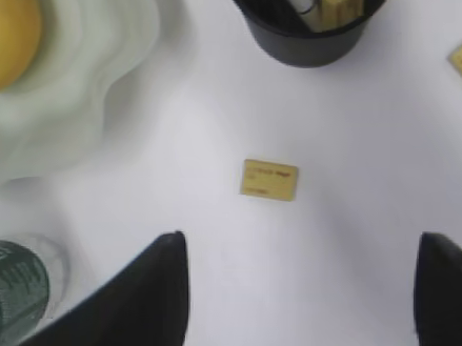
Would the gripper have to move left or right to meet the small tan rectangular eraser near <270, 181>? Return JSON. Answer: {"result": "left"}
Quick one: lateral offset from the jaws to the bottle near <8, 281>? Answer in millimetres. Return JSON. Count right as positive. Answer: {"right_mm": -140}
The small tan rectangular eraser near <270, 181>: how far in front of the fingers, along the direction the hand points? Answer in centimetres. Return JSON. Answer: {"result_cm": 18.1}
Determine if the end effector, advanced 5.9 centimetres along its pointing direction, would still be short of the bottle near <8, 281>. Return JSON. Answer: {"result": true}
